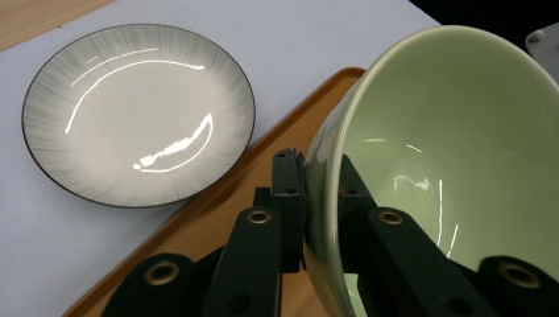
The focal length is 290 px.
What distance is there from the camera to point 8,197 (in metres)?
0.219

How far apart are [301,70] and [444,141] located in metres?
0.206

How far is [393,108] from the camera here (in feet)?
0.469

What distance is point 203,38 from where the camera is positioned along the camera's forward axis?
0.936 ft

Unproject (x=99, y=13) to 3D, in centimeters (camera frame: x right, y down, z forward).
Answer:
(-19.5, -15.6, 30.6)

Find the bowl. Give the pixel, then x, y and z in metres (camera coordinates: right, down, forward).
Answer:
(463,147), at (0.098, -0.006, 0.152)

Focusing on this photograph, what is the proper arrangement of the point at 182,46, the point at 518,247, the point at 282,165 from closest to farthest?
the point at 282,165, the point at 518,247, the point at 182,46

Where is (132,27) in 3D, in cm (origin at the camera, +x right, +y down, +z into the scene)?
(-14.0, -12.5, 27.1)

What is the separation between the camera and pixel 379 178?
0.526 feet

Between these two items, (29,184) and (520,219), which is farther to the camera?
(29,184)

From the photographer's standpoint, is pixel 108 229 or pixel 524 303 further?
pixel 108 229

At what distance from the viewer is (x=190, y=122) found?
0.270 metres

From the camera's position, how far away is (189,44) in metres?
0.286

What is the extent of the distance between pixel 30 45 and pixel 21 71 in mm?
32

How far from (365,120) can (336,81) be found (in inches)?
7.49

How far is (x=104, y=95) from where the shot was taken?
26.1 centimetres

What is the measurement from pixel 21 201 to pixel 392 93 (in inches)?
10.77

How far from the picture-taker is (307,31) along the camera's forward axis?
359mm
